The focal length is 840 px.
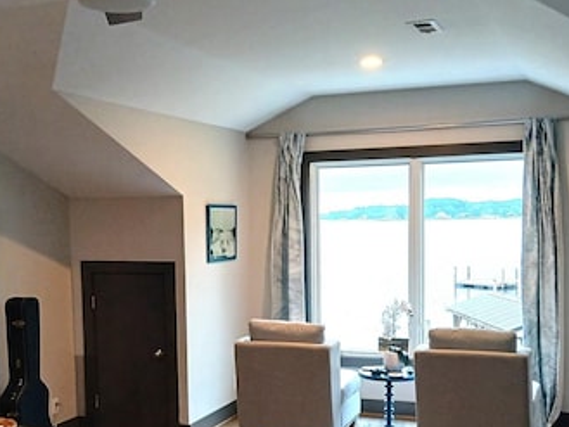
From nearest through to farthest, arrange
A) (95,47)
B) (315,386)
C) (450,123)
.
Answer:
(95,47) < (315,386) < (450,123)

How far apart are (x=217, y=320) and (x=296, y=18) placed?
291cm

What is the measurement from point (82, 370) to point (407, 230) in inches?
113

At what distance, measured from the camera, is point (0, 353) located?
546 cm

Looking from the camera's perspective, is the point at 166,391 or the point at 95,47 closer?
the point at 95,47

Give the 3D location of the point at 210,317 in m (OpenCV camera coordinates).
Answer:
(-0.58, 0.81, 6.43)

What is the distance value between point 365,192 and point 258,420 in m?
2.38

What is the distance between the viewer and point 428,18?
4.43m

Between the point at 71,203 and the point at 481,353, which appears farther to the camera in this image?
the point at 71,203

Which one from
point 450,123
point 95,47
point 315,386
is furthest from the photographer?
point 450,123

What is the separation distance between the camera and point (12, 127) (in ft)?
16.9

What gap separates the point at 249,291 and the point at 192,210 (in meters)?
1.28

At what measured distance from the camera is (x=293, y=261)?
7081 millimetres

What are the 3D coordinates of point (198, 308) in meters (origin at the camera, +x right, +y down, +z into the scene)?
(-0.65, 0.71, 6.22)

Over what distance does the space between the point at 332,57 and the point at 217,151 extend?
157 centimetres

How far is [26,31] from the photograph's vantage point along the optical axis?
13.4 feet

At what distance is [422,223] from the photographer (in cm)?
692

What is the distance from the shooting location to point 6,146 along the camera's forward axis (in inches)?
215

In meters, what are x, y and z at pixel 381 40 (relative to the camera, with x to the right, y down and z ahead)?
(0.56, -0.99, 4.94)

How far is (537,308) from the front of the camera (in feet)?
20.6

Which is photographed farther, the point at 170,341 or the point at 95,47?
the point at 170,341

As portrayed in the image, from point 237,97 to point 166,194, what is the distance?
890 mm

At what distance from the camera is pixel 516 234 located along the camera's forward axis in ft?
21.9
